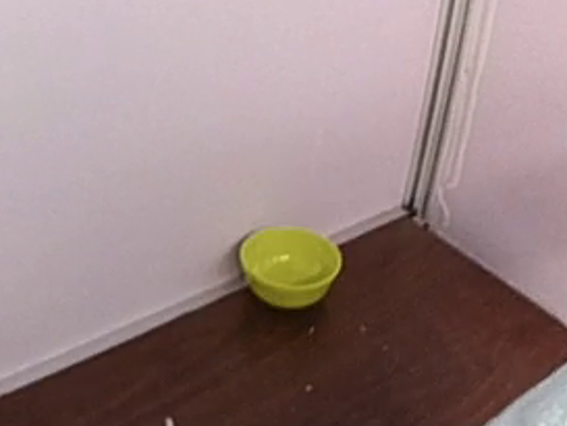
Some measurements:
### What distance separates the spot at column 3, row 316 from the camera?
630 millimetres

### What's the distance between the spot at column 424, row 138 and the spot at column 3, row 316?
607 millimetres

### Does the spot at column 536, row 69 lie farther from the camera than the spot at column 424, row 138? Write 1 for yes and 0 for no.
0

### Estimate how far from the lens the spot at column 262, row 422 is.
646 millimetres

